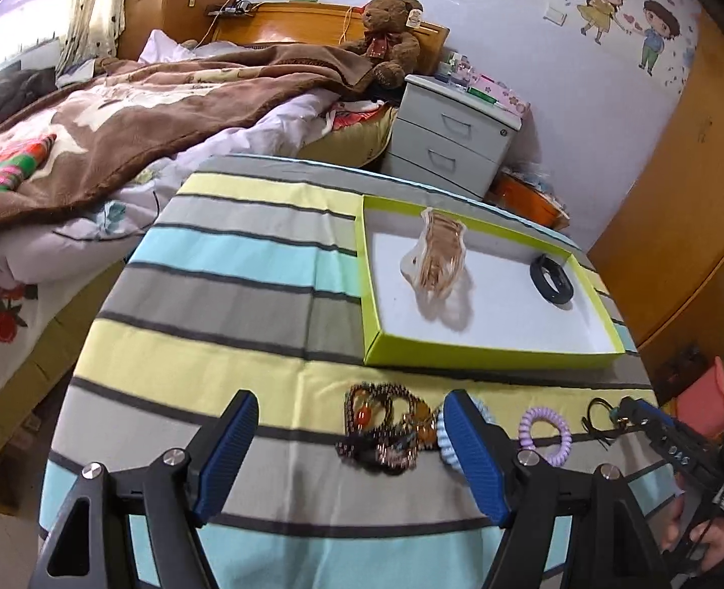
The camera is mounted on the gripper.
Q1. Could you tell me how far apart the striped cloth at (233, 288) and the green-rimmed white tray at (486, 354) really are?
A1. about 17.6 cm

Q2. Give me the range from the camera to the green-rimmed white tray at (486, 354).
A2. about 18.8 cm

Q3. The grey nightstand at (450, 137) and the brown blanket at (117, 116): which one is nearer to the camera?
A3. the brown blanket

Q4. please estimate depth for the striped cloth at (233, 288)
A4. about 20.4 cm

